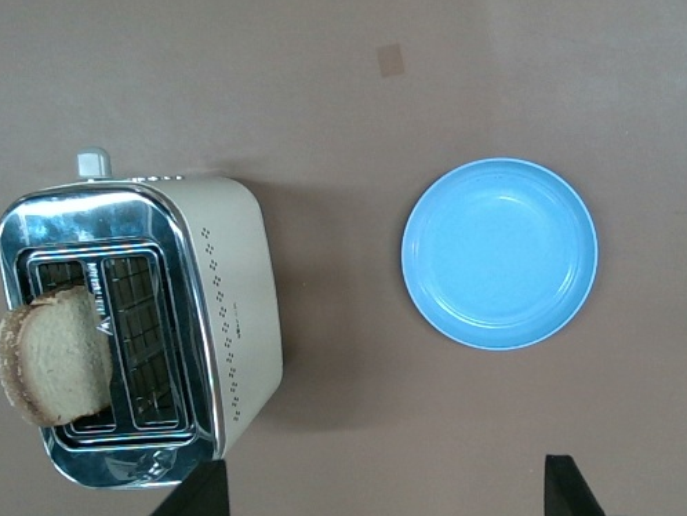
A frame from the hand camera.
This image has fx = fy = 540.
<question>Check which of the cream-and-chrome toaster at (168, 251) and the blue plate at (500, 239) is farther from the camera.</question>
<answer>the blue plate</answer>
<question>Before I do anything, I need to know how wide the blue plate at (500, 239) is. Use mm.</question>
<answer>198 mm</answer>
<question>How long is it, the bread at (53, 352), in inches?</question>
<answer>3.8 in</answer>
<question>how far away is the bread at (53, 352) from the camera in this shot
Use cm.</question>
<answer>39.0 cm</answer>
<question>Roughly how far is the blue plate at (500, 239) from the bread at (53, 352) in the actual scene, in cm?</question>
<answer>39.9 cm</answer>
